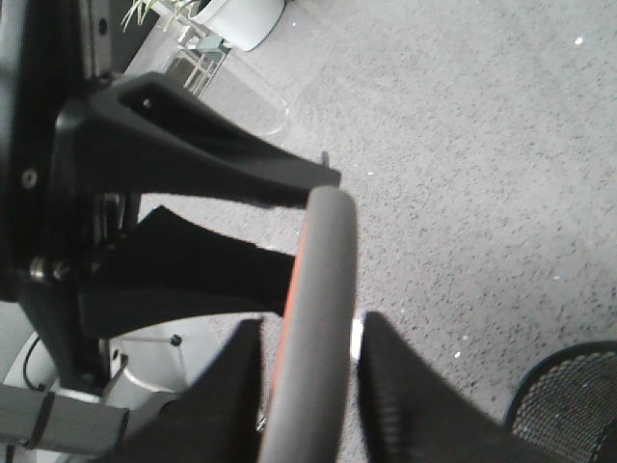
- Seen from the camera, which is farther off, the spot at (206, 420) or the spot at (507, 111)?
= spot at (507, 111)
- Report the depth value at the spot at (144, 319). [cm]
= 15.1
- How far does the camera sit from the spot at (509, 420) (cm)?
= 21.2
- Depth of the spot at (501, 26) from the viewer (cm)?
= 48.4
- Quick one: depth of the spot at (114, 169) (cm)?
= 12.8
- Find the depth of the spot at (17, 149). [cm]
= 12.4
